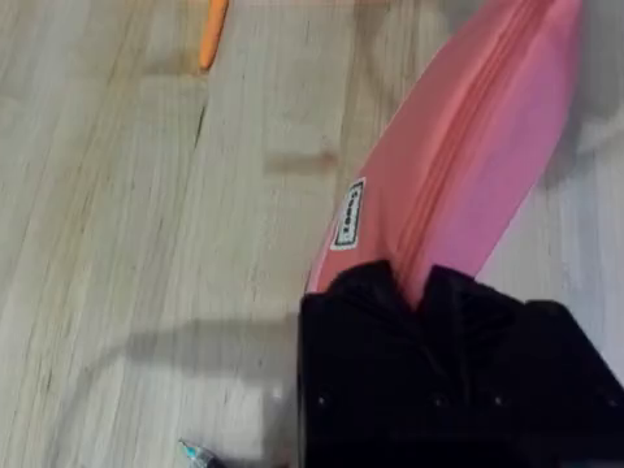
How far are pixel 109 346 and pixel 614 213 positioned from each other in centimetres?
30.7

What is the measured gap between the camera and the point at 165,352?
260 millimetres

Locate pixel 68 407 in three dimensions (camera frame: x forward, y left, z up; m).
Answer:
(0.250, 0.132, -0.094)

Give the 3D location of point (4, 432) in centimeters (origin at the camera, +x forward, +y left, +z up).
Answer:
(24.4, 16.5, -10.6)

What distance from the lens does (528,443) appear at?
3.47 inches

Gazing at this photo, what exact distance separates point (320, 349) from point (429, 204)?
0.219 ft

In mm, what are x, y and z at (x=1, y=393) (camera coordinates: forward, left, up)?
(250, 170, -87)

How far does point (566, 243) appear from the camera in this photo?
0.289 meters

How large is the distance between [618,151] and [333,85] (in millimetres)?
184

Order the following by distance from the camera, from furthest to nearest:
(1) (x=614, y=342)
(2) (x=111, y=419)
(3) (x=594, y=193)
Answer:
(3) (x=594, y=193) → (1) (x=614, y=342) → (2) (x=111, y=419)

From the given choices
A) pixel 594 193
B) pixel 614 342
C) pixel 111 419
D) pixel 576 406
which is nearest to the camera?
pixel 576 406

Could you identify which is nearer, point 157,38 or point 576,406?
point 576,406

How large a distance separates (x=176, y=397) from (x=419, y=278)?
0.166 meters

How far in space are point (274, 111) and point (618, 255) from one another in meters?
0.225

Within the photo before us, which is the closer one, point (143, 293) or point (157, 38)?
point (143, 293)

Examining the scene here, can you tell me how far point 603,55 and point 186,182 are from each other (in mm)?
289

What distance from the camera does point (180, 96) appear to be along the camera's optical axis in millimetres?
306

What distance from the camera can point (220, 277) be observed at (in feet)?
0.898

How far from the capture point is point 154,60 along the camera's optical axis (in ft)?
1.029

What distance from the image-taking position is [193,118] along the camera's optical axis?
30.2 centimetres

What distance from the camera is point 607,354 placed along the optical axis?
0.272 metres

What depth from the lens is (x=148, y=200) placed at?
28.5cm

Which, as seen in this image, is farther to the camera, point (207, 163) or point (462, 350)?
point (207, 163)
